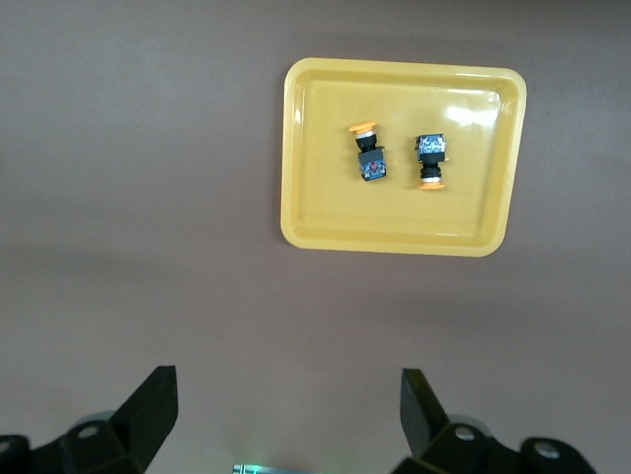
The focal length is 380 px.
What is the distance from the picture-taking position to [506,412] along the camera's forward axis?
2.160 feet

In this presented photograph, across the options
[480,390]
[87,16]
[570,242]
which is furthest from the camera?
[480,390]

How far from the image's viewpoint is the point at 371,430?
66.9cm

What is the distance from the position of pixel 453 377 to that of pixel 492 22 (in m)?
0.551

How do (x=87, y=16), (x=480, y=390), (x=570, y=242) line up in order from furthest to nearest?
(x=480, y=390), (x=570, y=242), (x=87, y=16)

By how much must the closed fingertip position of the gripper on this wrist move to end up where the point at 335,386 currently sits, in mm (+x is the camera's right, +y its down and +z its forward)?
(41, 193, 488)

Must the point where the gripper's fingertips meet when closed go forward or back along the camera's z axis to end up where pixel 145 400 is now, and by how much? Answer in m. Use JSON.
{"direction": "back", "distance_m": 0.041}

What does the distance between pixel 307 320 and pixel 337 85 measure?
0.366 m

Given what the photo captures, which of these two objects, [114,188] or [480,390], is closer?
[114,188]

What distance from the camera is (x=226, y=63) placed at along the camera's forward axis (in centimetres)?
54.2

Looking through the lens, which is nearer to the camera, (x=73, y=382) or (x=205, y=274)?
(x=205, y=274)

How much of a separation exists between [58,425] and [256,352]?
0.388m

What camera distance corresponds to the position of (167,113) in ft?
1.824

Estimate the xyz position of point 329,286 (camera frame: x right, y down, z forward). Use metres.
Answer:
(0.019, 0.077, 0.614)

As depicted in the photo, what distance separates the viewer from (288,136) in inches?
21.46

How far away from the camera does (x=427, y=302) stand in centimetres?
61.8

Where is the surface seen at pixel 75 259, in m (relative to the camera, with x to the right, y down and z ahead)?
(-0.389, 0.033, 0.606)

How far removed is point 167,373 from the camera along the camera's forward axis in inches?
5.55

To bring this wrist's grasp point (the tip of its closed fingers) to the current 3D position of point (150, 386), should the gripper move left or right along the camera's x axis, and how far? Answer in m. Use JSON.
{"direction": "left", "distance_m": 0.047}

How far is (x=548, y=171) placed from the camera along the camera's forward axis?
57.1 cm

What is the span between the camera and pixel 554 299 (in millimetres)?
615

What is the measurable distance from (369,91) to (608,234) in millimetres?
435

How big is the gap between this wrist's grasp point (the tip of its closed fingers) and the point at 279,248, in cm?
44.2

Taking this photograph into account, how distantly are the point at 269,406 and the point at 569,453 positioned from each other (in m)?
0.632

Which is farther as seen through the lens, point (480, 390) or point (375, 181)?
point (480, 390)

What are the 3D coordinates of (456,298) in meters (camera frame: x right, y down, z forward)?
(0.225, 0.097, 0.616)

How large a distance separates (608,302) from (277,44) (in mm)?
656
